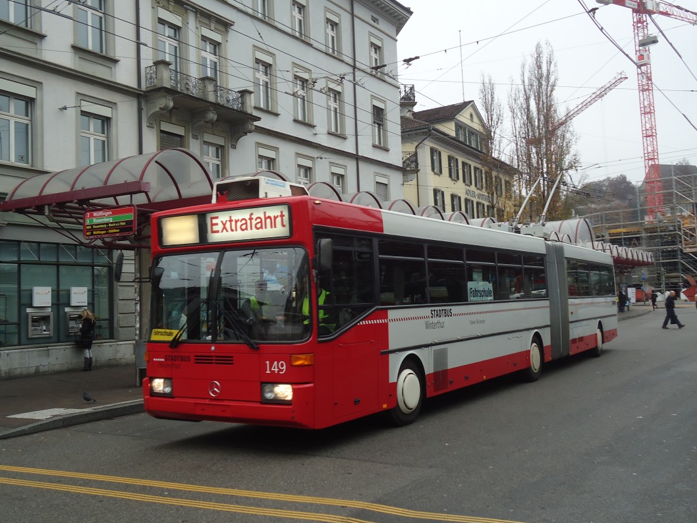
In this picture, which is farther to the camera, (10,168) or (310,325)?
(10,168)

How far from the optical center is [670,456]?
7284 mm

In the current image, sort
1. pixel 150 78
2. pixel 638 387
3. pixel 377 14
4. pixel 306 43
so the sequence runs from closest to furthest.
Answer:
pixel 638 387 → pixel 150 78 → pixel 306 43 → pixel 377 14

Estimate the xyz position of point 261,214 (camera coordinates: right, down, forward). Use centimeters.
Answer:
(-100, -54, 787)

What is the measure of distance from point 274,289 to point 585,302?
40.7 ft

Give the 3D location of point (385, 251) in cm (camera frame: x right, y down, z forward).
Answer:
(49, -14, 921)

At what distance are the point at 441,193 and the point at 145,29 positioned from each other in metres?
29.9

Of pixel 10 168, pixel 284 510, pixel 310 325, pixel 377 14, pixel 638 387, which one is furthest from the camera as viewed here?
pixel 377 14

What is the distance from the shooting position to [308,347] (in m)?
7.47

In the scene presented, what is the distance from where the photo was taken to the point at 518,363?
13463mm

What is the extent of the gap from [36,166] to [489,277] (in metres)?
11.9

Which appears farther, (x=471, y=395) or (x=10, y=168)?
(x=10, y=168)

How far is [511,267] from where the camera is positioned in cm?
1352

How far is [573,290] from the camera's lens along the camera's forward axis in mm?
16875

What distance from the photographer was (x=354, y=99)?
31.0m

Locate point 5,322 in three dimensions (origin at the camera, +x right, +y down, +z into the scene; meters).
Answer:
(-8.26, 1.47, 16.58)

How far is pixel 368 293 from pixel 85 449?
158 inches

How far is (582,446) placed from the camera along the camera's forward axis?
7.85m

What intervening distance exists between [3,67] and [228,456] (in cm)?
1339

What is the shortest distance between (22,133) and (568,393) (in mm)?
14275

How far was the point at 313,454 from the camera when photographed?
7856mm

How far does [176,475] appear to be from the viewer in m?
6.91

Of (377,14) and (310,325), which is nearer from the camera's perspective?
(310,325)
